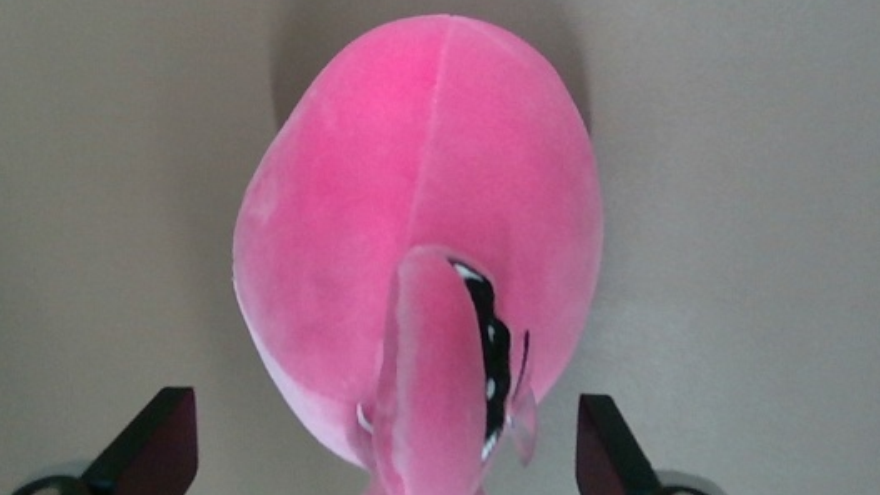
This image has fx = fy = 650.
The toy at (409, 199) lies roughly seven centimetres from the fingertips.
